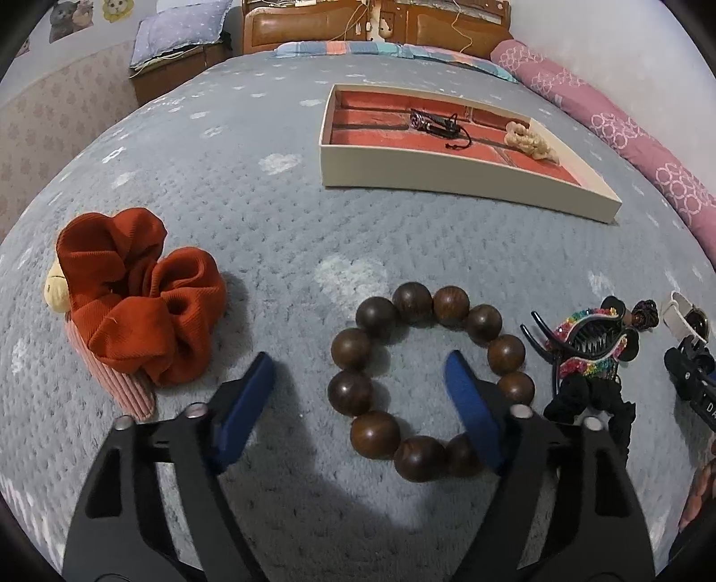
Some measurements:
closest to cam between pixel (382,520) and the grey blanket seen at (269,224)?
Pixel (382,520).
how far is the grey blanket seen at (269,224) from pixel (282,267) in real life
4 cm.
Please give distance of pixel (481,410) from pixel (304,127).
32 cm.
